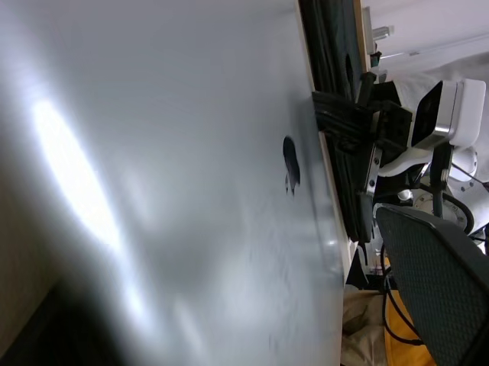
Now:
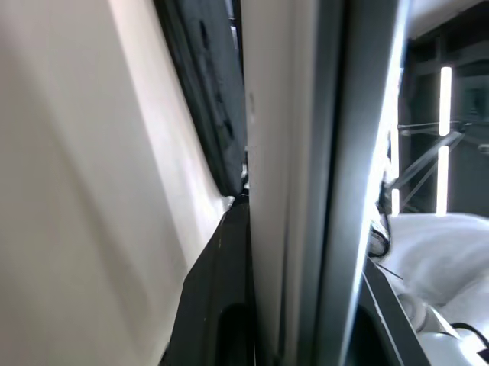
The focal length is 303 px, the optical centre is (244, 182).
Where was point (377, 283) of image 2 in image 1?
on the gripper
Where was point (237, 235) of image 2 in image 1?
on the gripper
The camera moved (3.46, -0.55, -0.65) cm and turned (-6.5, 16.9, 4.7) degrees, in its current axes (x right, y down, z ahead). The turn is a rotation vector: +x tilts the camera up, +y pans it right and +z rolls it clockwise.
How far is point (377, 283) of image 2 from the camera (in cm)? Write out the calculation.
In image 1: it moves with the camera, so can't triangulate
Depth: about 6.8 cm
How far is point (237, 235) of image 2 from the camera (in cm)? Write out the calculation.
In image 1: it moves with the camera, so can't triangulate
Depth: about 7.0 cm
